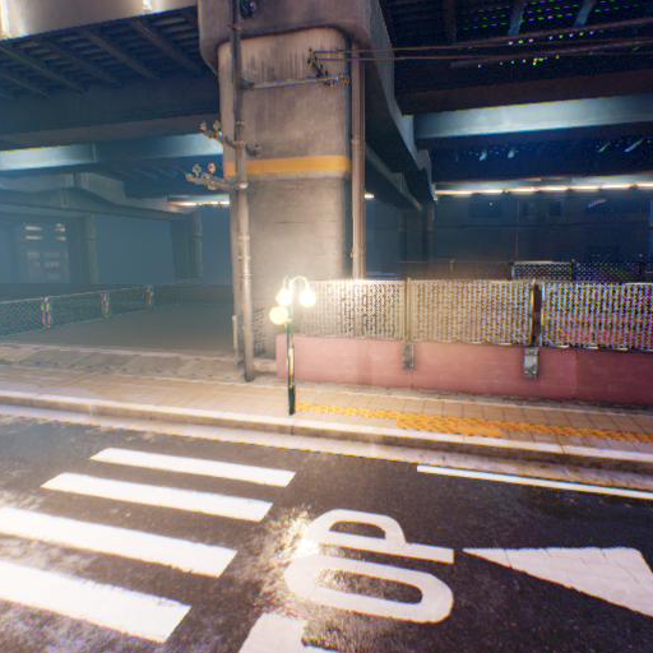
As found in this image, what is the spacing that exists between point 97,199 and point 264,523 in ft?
122

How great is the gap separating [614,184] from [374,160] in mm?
23812

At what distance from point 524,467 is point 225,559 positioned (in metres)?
4.06

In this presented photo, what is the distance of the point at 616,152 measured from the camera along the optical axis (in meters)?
24.1

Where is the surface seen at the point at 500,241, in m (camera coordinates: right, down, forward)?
(20.70, -10.10, 46.27)

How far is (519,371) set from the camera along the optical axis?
763 cm

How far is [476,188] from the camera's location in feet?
105

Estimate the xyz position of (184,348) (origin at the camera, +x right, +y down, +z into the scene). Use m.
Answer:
(-3.94, 0.58, 11.86)

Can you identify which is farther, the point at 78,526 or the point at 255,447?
the point at 255,447

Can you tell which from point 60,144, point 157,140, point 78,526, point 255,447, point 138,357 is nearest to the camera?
point 78,526

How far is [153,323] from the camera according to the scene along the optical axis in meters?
16.3

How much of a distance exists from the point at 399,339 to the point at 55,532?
6077mm

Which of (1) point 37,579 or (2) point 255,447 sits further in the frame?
(2) point 255,447

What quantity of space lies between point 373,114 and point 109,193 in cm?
3008

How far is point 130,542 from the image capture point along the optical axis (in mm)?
4647

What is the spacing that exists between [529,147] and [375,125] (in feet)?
56.0

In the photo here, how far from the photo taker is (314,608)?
3.68m

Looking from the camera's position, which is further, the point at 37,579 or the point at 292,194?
the point at 292,194

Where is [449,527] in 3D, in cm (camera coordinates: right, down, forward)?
(139, 222, 458)

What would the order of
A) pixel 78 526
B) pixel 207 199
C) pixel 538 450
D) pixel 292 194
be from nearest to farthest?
1. pixel 78 526
2. pixel 538 450
3. pixel 292 194
4. pixel 207 199

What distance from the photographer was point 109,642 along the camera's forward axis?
3518mm

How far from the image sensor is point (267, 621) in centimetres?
359

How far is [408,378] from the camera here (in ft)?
27.4
